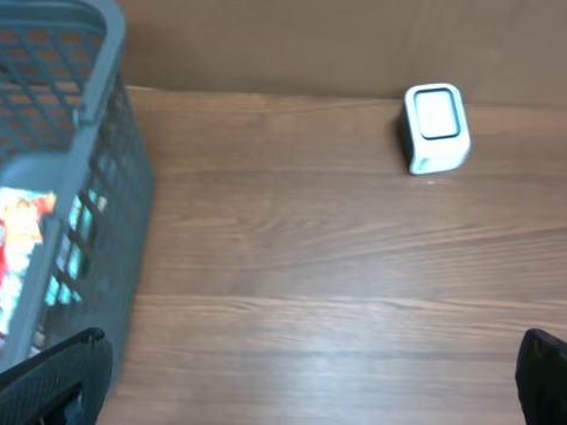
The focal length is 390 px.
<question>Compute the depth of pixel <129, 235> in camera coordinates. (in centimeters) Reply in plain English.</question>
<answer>From where the picture was taken, pixel <129, 235> is about 49.1 centimeters away.</answer>
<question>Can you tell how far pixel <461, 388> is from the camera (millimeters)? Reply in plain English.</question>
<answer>The z-distance from the camera to pixel <461, 388> is 483 millimeters.</answer>
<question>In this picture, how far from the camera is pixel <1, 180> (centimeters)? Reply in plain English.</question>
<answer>Measured from the camera, pixel <1, 180> is 58.0 centimeters away.</answer>
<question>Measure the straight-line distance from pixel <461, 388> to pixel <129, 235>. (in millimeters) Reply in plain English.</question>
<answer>The 3D distance between pixel <461, 388> and pixel <129, 235> comes to 470 millimeters.</answer>
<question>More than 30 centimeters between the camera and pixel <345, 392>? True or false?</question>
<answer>True</answer>
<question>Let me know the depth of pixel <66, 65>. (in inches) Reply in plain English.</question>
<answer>The depth of pixel <66, 65> is 18.4 inches.</answer>
